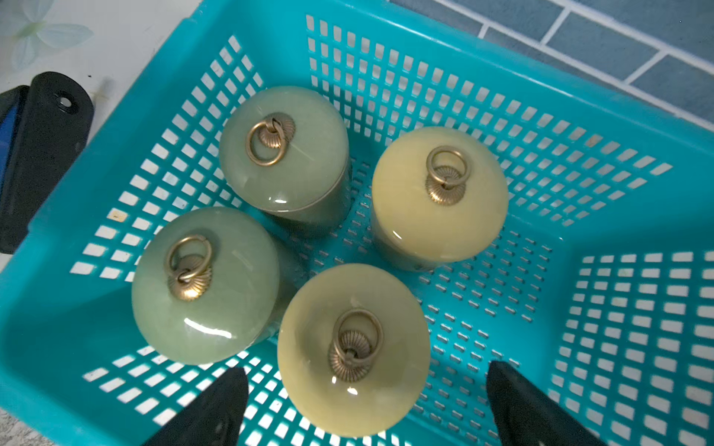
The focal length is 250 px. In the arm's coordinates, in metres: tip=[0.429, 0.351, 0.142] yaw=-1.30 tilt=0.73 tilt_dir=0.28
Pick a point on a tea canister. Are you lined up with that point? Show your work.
Tea canister: at (219, 279)
Spot straight below the gripper: (369, 361)
Error right in the picture ≈ -0.079 m
Error up in the picture ≈ 0.034 m
Picture right, in the arm's axes = (cos(yaw), sin(yaw)) = (cos(-1.30), sin(-1.30)) = (0.267, -0.964)
Picture up, in the arm's axes = (-sin(yaw), cos(yaw)) = (0.964, 0.267)
Move = error right × picture right + error up × picture up = -0.079 × (0.267, -0.964) + 0.034 × (0.964, 0.267) = (0.012, 0.085) m
Target = tip + move = (0.429, 0.351) + (0.012, 0.085) = (0.441, 0.436) m
Distance to move = √(0.012² + 0.085²) = 0.086 m
Lined up (within 0.02 m)? 0.086 ≥ 0.02, so no
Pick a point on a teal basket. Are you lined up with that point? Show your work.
Teal basket: at (584, 299)
Spot straight below the gripper: (369, 361)
Error right in the picture ≈ 0.183 m
Error up in the picture ≈ 0.029 m
Picture right, in the arm's axes = (cos(yaw), sin(yaw)) = (cos(-1.30), sin(-1.30)) = (0.267, -0.964)
Picture up, in the arm's axes = (-sin(yaw), cos(yaw)) = (0.964, 0.267)
Move = error right × picture right + error up × picture up = 0.183 × (0.267, -0.964) + 0.029 × (0.964, 0.267) = (0.077, -0.169) m
Target = tip + move = (0.429, 0.351) + (0.077, -0.169) = (0.506, 0.182) m
Distance to move = √(0.077² + (-0.169)²) = 0.186 m
Lined up (within 0.02 m)? 0.186 ≥ 0.02, so no
